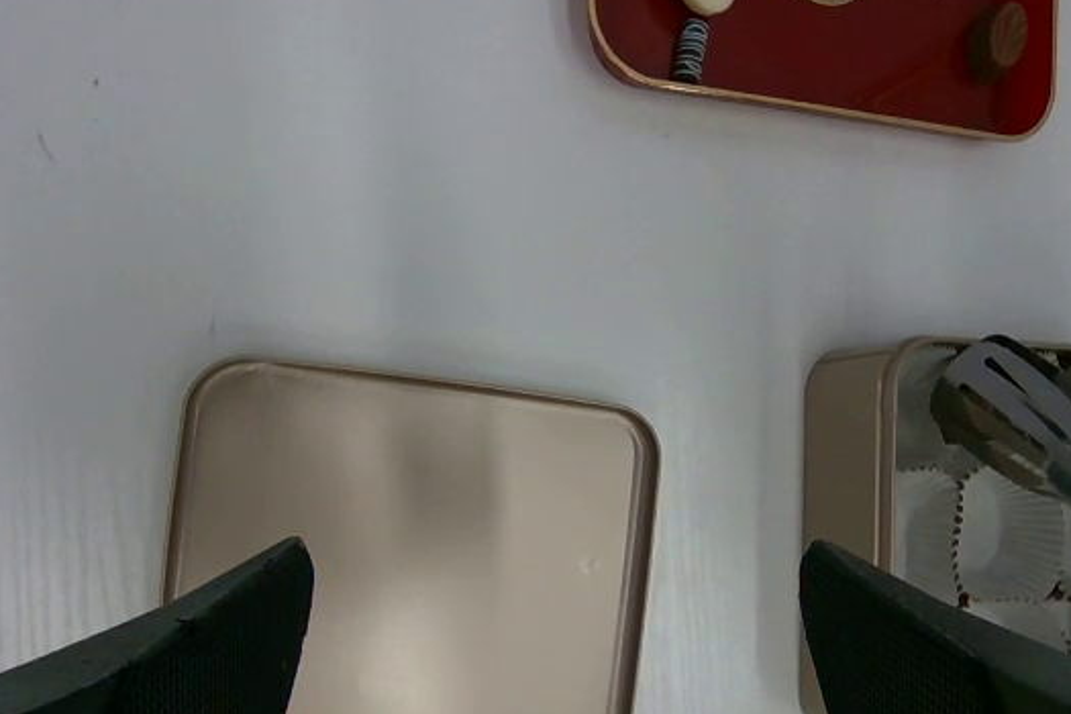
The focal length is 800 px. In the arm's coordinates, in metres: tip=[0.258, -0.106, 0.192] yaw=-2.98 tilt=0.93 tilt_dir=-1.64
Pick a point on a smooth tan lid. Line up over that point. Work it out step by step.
Smooth tan lid: pixel (474, 523)
Where the gripper would land: (427, 517)
Error right in the image ≈ 0.019 m
Error up in the image ≈ -0.002 m
Image right, in the arm's axes = (cos(yaw), sin(yaw)) = (cos(-2.98), sin(-2.98)) = (-0.987, -0.161)
Image up, in the arm's axes = (-sin(yaw), cos(yaw)) = (0.161, -0.987)
Move = error right · image right + error up · image up = 0.019 · (-0.987, -0.161) + (-0.002) · (0.161, -0.987) = (-0.019, -0.001) m
New position = tip + move = (0.258, -0.106) + (-0.019, -0.001) = (0.239, -0.107) m
Length of the move = √((-0.019)² + (-0.001)²) = 0.019 m
Already lined up (within 0.02 m)? 0.019 < 0.02, so yes
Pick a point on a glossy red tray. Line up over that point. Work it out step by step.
Glossy red tray: pixel (878, 58)
Where the gripper would land: (427, 517)
Error right in the image ≈ 0.209 m
Error up in the image ≈ 0.214 m
Image right, in the arm's axes = (cos(yaw), sin(yaw)) = (cos(-2.98), sin(-2.98)) = (-0.987, -0.161)
Image up, in the arm's axes = (-sin(yaw), cos(yaw)) = (0.161, -0.987)
Move = error right · image right + error up · image up = 0.209 · (-0.987, -0.161) + 0.214 · (0.161, -0.987) = (-0.172, -0.245) m
New position = tip + move = (0.258, -0.106) + (-0.172, -0.245) = (0.086, -0.351) m
Length of the move = √((-0.172)² + (-0.245)²) = 0.299 m
Already lined up (within 0.02 m)? 0.299 ≥ 0.02, so no
